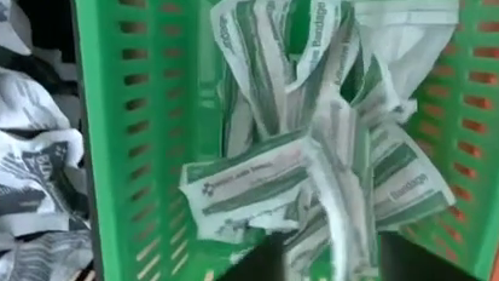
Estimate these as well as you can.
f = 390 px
**Of the green bin at column 123, row 136 and the slim pale green-grey wrapper at column 330, row 198, which do my fingertips lie closer to?**
The slim pale green-grey wrapper sits closer.

